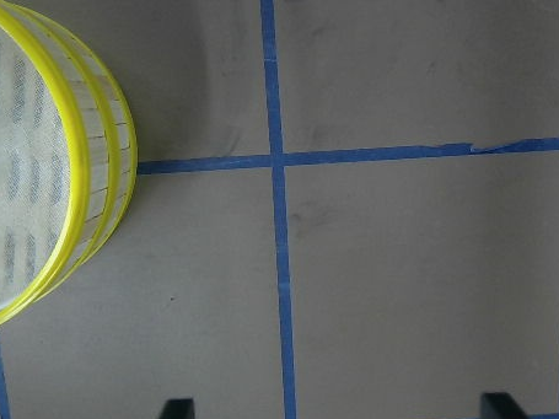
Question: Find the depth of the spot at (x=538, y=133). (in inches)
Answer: 17.3 inches

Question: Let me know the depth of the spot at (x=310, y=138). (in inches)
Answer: 17.4 inches

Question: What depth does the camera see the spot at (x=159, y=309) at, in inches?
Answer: 18.5 inches

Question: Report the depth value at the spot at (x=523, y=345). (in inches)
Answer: 18.6 inches

